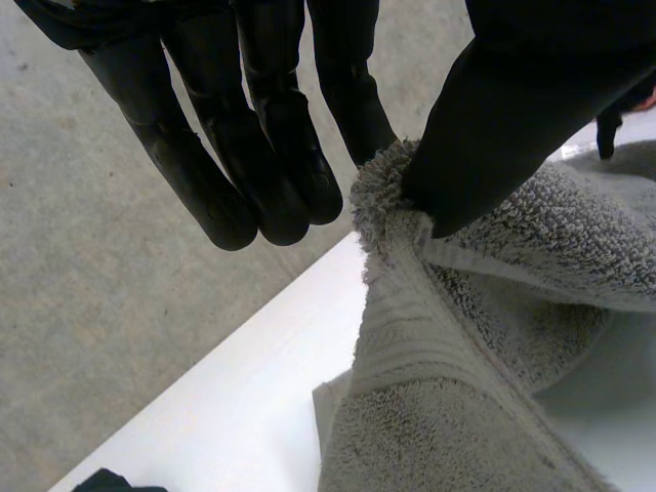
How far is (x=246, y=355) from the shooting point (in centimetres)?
59.5

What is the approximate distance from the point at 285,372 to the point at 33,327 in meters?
0.381

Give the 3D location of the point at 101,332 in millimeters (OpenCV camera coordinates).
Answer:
(-347, 127, 611)

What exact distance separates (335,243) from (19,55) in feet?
1.798

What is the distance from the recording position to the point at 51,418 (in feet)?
1.953

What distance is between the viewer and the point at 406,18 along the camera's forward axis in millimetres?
796

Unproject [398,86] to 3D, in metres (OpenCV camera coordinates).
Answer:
(0.139, -0.327, 0.804)

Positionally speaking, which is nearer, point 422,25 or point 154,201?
point 154,201

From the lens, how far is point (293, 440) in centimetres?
38.5

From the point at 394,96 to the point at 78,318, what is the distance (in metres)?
0.681

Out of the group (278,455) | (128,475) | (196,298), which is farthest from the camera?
(196,298)

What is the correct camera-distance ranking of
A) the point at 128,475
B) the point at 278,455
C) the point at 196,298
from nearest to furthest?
the point at 278,455
the point at 128,475
the point at 196,298

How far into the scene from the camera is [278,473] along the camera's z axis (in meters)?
0.361

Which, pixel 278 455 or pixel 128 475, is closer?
pixel 278 455

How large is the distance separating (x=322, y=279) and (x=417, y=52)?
51.2cm

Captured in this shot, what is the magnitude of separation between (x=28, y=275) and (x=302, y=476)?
48.4 cm

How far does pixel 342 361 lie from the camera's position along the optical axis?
45.5cm

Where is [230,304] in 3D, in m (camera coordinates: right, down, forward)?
(-0.171, 0.096, 0.695)

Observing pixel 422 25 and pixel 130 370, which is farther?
pixel 422 25

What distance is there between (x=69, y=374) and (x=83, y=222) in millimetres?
229

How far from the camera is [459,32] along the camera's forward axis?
860 mm

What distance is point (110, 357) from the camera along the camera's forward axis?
62.0cm

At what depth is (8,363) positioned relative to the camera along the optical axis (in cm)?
56.5
